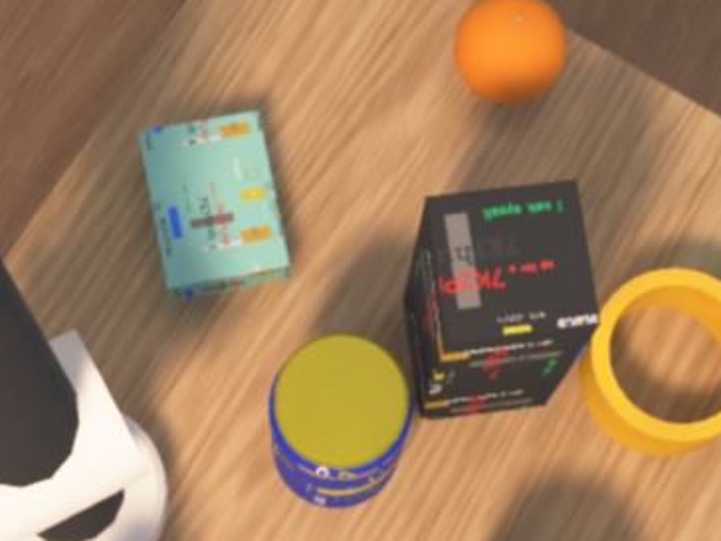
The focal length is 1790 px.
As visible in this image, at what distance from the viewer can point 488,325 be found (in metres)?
0.799

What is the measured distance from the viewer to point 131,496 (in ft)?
3.052

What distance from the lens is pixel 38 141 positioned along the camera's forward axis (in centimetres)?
187.8

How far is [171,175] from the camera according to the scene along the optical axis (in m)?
0.982

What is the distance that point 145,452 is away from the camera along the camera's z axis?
36.87 inches

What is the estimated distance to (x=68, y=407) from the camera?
739 mm

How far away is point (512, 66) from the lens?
98.1cm

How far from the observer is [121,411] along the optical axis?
97.7 cm
